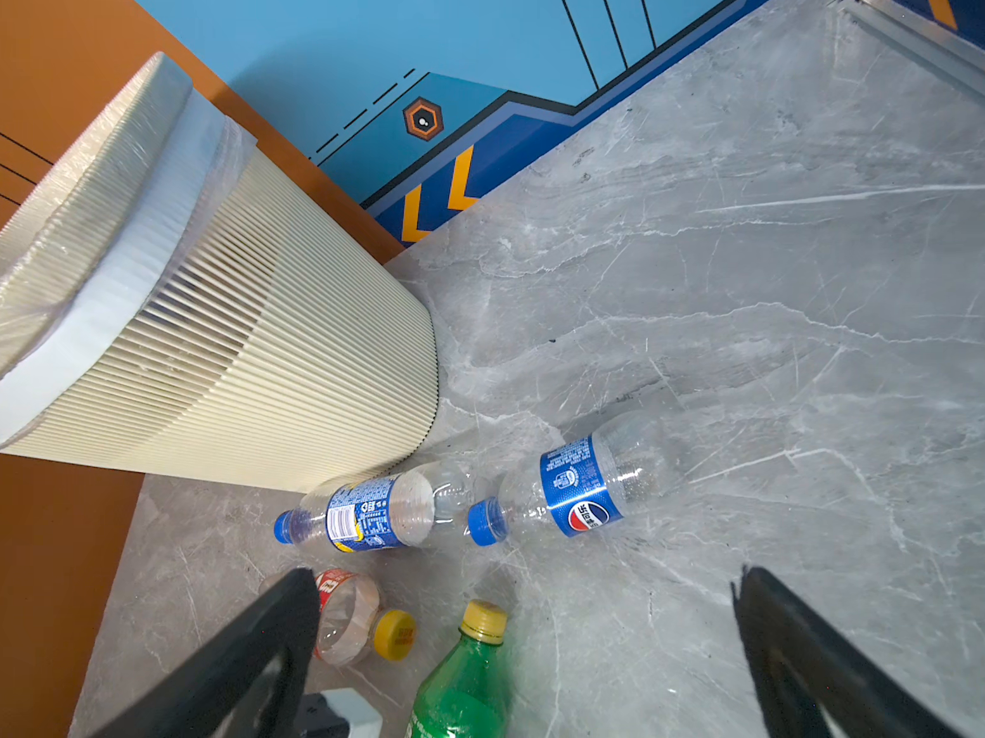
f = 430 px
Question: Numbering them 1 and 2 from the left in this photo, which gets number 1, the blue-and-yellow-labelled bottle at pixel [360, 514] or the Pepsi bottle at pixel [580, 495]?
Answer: The blue-and-yellow-labelled bottle.

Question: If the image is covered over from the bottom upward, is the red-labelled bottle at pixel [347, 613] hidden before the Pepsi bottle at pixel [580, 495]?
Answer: Yes.

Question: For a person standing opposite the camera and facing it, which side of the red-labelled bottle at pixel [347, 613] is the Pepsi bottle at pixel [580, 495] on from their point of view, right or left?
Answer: Left.

